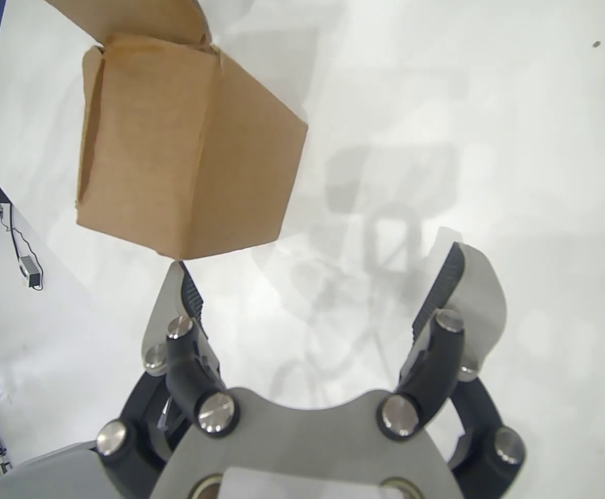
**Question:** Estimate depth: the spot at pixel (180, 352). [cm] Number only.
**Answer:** 7.5

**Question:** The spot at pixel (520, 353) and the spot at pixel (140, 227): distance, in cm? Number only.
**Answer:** 18.8

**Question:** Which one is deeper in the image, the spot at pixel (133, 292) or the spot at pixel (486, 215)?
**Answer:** spot at pixel (133, 292)

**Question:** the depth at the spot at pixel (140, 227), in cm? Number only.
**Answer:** 10.1

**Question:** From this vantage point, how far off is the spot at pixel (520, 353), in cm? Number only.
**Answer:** 11.9

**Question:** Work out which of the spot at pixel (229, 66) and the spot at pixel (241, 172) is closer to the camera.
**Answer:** spot at pixel (229, 66)

